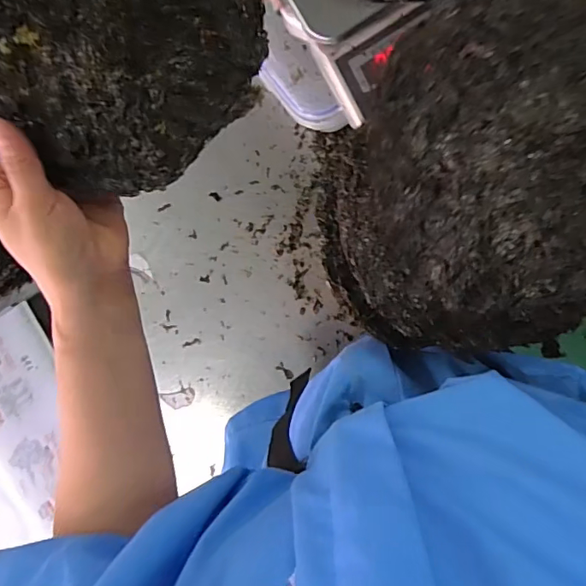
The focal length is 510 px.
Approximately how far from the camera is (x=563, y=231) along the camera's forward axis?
0.944 ft

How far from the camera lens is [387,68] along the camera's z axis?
0.33 meters

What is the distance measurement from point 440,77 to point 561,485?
0.794 ft

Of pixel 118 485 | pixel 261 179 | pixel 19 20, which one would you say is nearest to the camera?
pixel 19 20

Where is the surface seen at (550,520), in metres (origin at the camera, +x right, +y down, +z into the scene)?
(0.111, 0.096, 0.222)

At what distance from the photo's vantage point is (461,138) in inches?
12.50

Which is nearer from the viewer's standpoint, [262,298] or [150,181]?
[150,181]

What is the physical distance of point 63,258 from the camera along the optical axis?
305 mm

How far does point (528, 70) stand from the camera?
0.940 feet

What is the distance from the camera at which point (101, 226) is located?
330mm

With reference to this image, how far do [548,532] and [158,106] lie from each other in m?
0.29

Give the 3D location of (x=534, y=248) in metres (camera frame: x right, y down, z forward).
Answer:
(0.145, -0.028, 0.297)

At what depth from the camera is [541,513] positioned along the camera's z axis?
226mm

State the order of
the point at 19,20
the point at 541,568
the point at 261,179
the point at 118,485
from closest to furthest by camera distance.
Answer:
1. the point at 541,568
2. the point at 19,20
3. the point at 118,485
4. the point at 261,179

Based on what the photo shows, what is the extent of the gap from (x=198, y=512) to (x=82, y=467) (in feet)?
0.28

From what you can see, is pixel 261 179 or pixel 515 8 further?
pixel 261 179

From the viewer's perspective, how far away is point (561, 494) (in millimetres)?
231

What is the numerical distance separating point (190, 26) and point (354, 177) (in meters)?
0.16

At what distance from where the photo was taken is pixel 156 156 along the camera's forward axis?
0.982ft

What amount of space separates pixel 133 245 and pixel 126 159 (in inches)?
19.50

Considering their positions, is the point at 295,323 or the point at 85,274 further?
the point at 295,323

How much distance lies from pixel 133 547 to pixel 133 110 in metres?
0.24

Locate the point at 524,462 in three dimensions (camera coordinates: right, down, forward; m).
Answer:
(0.114, 0.082, 0.251)
